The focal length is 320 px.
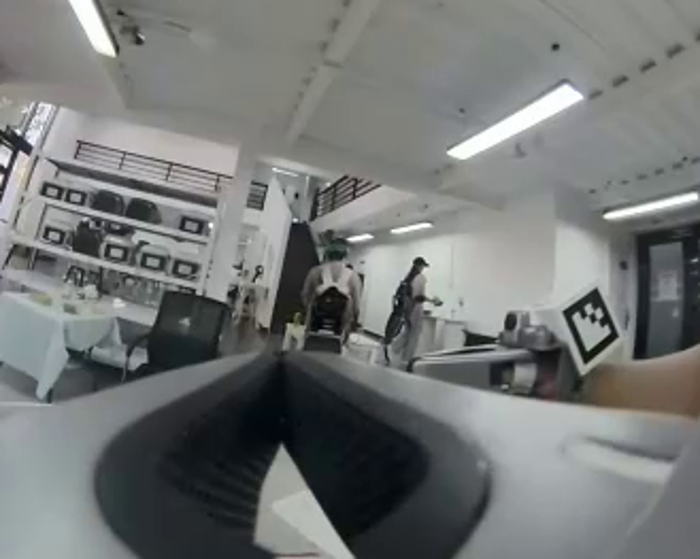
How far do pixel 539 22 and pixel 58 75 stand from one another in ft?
14.71

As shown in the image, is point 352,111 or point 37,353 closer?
point 37,353

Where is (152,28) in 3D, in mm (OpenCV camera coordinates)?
(-1452, -1867, 1632)

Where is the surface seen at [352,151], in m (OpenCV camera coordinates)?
(0.062, -1.501, 3.641)

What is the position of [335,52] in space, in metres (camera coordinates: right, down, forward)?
(-0.041, -1.456, 1.750)

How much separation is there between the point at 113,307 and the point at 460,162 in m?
3.91

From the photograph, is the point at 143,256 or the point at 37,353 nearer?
the point at 37,353

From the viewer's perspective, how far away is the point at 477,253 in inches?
187.82

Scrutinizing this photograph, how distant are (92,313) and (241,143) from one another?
2.32 m

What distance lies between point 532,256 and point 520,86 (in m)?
2.45

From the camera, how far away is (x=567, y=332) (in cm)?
26.9

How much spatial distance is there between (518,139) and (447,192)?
1390mm

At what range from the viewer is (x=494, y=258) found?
4529 millimetres

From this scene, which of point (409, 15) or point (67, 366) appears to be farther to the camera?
point (67, 366)

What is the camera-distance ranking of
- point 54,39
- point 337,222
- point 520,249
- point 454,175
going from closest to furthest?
point 54,39 → point 454,175 → point 520,249 → point 337,222

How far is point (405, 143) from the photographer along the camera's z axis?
3307mm

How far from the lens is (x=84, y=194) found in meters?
2.28

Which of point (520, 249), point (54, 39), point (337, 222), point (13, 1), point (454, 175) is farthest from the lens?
point (337, 222)

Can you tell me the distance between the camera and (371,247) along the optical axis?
18.924ft

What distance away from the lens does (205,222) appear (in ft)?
9.11

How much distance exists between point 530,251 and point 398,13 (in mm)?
3425

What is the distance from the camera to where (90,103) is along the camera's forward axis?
2.46 m

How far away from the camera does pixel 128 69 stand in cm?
211.8
